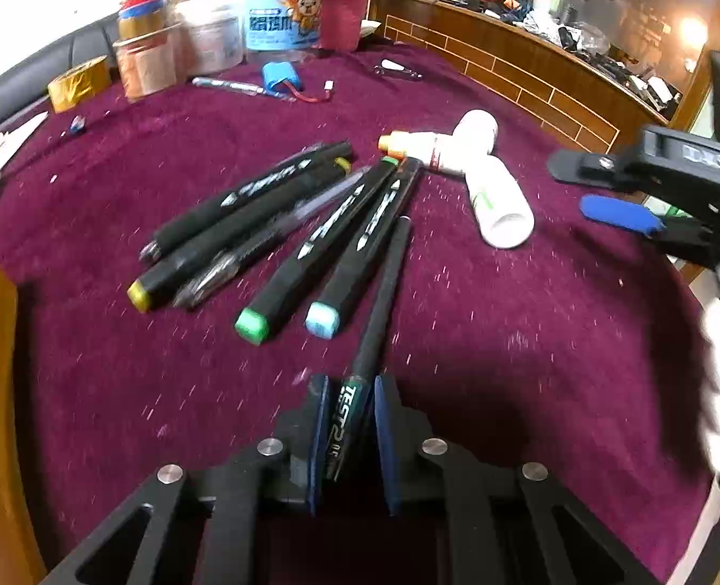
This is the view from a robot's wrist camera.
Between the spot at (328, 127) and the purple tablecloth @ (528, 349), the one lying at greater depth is the spot at (328, 127).
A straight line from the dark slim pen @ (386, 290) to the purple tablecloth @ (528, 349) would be 0.081 metres long.
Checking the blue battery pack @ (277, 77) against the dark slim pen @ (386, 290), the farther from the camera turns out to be the blue battery pack.
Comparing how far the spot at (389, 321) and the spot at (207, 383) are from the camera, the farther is the spot at (389, 321).
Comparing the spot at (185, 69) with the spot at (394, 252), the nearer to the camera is the spot at (394, 252).
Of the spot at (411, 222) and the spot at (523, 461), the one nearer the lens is the spot at (523, 461).
